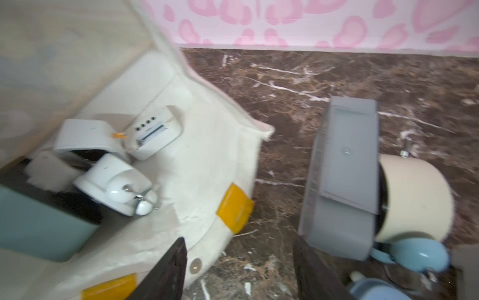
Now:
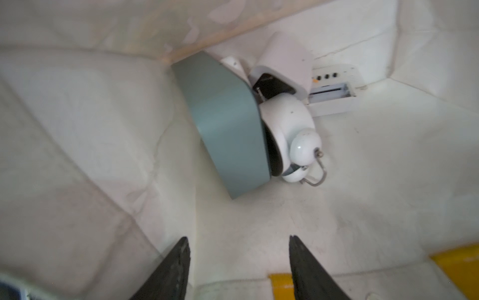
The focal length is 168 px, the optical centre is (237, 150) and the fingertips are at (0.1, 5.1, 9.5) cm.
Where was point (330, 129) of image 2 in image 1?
[173, 153]
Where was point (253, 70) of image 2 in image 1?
[59, 154]
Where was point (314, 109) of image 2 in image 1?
[146, 149]
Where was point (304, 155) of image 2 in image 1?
[117, 195]
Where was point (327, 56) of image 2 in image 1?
[149, 105]
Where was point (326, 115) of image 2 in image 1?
[165, 146]
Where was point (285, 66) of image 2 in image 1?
[77, 141]
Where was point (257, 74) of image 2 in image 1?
[67, 154]
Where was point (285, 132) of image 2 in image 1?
[101, 185]
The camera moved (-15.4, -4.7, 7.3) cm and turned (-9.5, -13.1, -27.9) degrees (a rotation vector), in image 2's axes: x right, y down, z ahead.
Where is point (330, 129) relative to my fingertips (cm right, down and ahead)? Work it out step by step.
Match in image 1: (173, 153)
Lens distortion: small
Without the rotation = (173, 153) rotated by (9.5, 13.1, 27.9) degrees = (224, 106)
Shift in x = 224 - 330 = -106 px
Pixels from centre = 224 - 237 = -13 px
Depth = (focal length · move right - pixels from centre · move ahead) / shift = (168 · (-15.4) - (-13) · 7.3) / (-106) = (-2587.2 - (-94.9)) / (-106) = -2492.3 / (-106) = 23.5 cm
Right of the camera ≈ 13.0 cm
Down from the camera ≈ -2.8 cm
Offset = (right, down, depth) - fingertips = (13.0, -2.8, 23.5) - (0.1, 5.1, 9.5) = (12.9, -7.9, 14.0) cm
If I closed now, would that point be between the fingertips? no
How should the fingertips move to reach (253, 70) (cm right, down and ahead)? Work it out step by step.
Match in image 1: (59, 154)
Lens distortion: small
Without the rotation = (59, 154) rotated by (9.5, 13.1, 27.9) degrees = (140, 64)
Shift in x = 140 - 253 = -113 px
Pixels from centre = 140 - 237 = -97 px
Depth = (focal length · move right - pixels from centre · move ahead) / shift = (168 · (-15.4) - (-97) · 7.3) / (-113) = (-2587.2 - (-708.1)) / (-113) = -1879.1 / (-113) = 16.6 cm
Right of the camera ≈ 1.6 cm
Down from the camera ≈ -7.3 cm
Offset = (right, down, depth) - fingertips = (1.6, -7.3, 16.6) - (0.1, 5.1, 9.5) = (1.5, -12.4, 7.1) cm
If I closed now, would that point be between the fingertips? no
